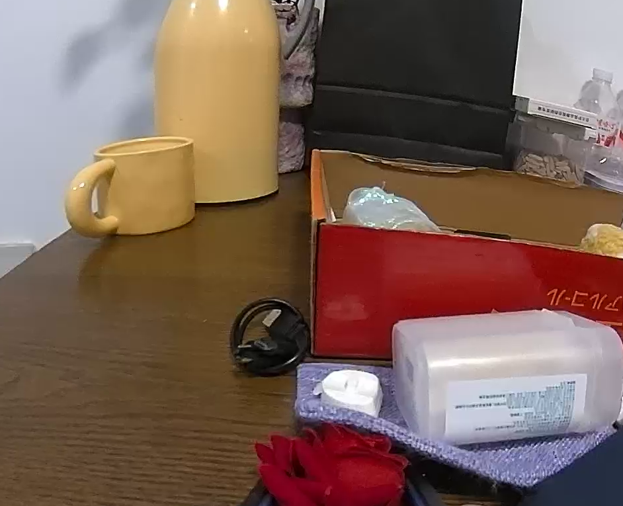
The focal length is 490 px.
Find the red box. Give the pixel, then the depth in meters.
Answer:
[442, 284], 0.229 meters

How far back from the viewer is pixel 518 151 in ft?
2.024

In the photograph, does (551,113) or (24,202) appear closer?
(551,113)

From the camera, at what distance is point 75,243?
413 millimetres

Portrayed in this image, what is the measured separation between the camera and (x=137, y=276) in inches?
13.62

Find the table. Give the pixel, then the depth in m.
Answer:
(10, 370), 0.230 m

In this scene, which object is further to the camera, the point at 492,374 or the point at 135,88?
the point at 135,88

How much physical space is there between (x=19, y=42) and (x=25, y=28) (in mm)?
29

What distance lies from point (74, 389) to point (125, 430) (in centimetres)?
4.6

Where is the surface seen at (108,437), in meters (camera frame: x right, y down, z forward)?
(-0.088, 0.074, 0.187)

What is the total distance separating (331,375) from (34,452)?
0.139 m

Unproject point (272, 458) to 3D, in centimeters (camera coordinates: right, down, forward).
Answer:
(-1.2, 5.8, 13.0)

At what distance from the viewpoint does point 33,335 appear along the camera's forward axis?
266mm

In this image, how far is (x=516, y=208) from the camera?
445 mm

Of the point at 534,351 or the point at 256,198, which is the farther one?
the point at 256,198

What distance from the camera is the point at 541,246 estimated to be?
0.220 metres

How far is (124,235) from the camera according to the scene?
0.429m

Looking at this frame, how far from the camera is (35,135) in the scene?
0.805 meters

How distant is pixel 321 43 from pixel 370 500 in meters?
0.605
